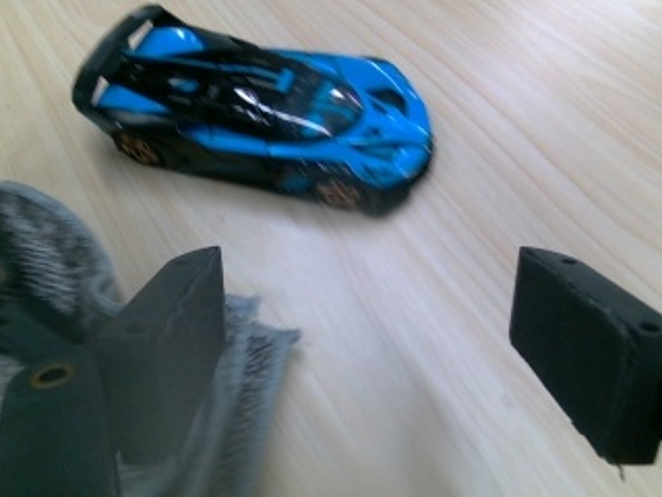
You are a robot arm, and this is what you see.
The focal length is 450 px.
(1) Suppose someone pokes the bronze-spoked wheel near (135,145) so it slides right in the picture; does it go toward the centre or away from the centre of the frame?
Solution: toward the centre
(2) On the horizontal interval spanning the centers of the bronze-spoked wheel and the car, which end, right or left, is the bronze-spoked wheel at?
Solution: left
